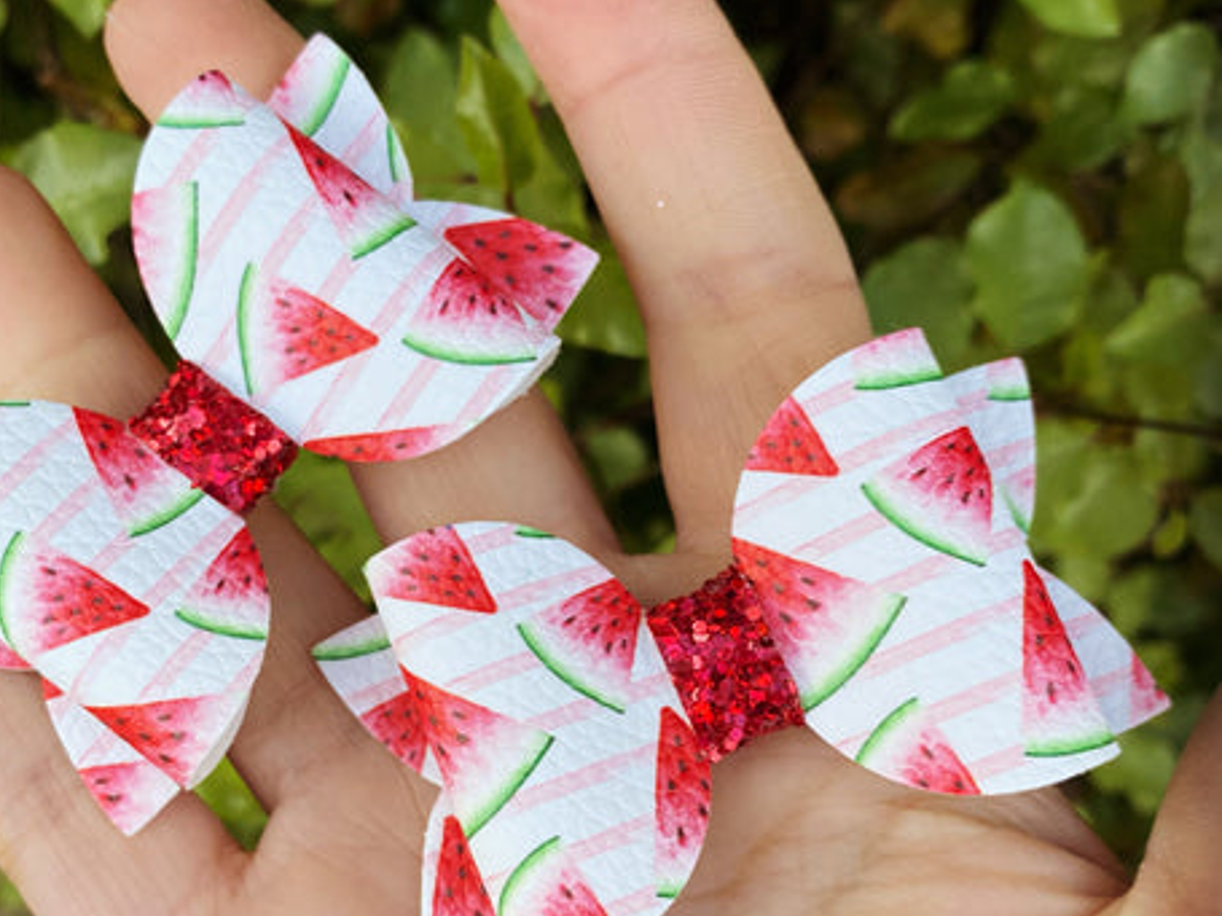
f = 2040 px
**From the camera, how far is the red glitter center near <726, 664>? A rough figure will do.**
Around 20 cm.

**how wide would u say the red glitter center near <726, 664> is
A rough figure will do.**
1 cm or so.

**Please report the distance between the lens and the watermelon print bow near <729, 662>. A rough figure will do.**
About 20 cm from the camera.

